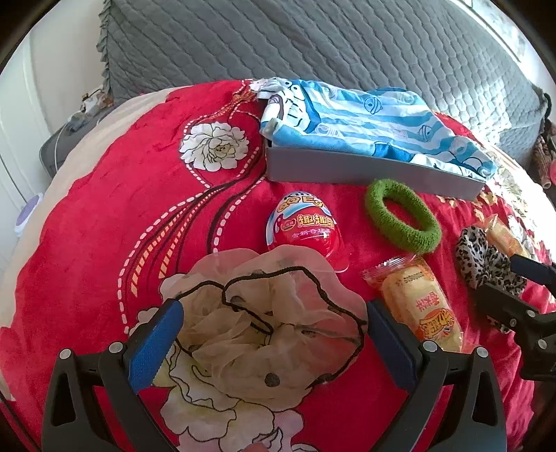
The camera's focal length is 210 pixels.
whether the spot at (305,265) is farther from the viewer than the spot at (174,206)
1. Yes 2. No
2. No

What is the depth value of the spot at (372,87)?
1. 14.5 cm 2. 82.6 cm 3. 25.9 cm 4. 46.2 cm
4. 46.2 cm

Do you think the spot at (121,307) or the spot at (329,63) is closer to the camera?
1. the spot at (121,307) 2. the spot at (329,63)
1. the spot at (121,307)

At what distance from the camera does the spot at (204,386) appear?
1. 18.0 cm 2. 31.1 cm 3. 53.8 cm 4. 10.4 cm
4. 10.4 cm

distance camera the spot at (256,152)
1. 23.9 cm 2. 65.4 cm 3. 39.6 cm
1. 23.9 cm

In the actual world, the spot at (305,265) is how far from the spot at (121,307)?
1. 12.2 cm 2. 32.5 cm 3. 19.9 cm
1. 12.2 cm

